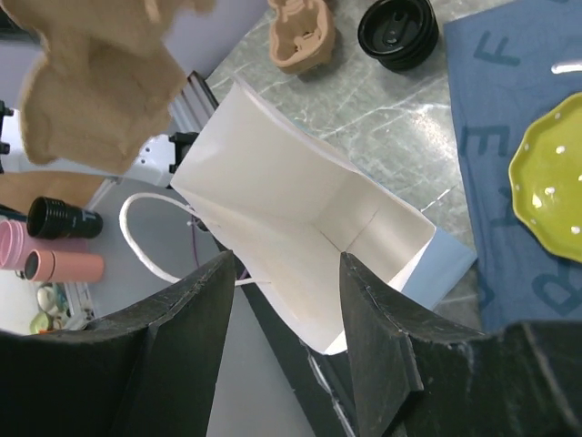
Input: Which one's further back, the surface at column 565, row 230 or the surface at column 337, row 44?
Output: the surface at column 337, row 44
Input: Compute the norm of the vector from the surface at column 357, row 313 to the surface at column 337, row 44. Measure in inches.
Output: about 22.9 inches
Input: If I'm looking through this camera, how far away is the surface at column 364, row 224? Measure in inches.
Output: about 20.0 inches
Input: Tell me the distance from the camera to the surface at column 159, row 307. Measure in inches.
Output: about 3.5 inches
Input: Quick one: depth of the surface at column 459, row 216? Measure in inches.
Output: about 17.6 inches
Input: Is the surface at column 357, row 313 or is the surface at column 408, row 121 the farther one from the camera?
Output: the surface at column 408, row 121
